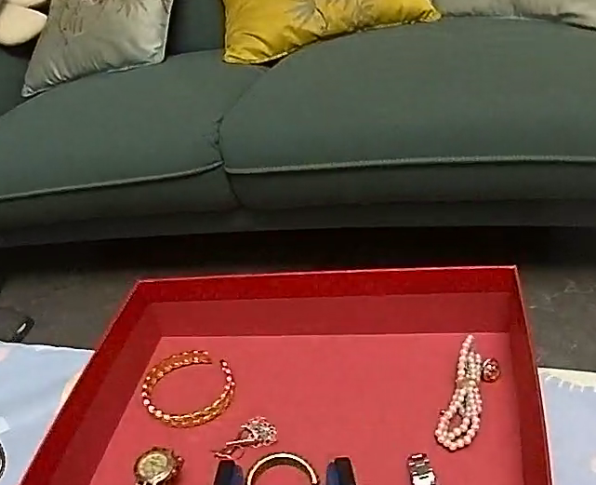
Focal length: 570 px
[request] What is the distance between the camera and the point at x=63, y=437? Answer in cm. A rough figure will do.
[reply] 27
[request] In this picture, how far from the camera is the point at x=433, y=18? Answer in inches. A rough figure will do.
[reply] 41
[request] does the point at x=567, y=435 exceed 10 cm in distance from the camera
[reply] yep
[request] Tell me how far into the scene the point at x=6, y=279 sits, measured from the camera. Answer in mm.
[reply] 1361
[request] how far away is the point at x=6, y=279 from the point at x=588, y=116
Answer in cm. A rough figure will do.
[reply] 135
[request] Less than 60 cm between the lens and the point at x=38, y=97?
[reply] nope
